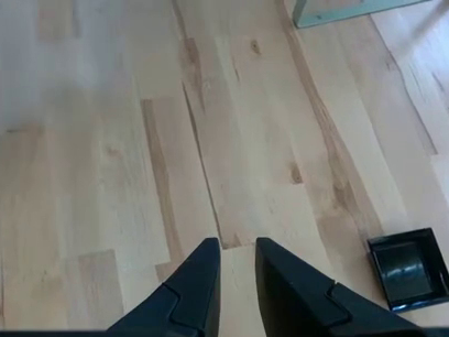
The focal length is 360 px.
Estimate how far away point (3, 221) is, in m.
0.292
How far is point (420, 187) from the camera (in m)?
0.336
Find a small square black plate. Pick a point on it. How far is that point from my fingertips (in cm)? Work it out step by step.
Where the fingertips would meet: at (246, 257), depth ≈ 10.9 cm
Small square black plate: at (407, 259), depth ≈ 30.3 cm
Forward = object depth − fingertip depth = 30.3 − 10.9 = 19.4 cm
Right of the fingertips ≈ 15.7 cm
Down from the fingertips ≈ 3.6 cm
Straight-line distance = √(forward² + right² + down²) = √(19.4² + 15.7² + 3.6²) = 25.2 cm
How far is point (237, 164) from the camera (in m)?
0.327
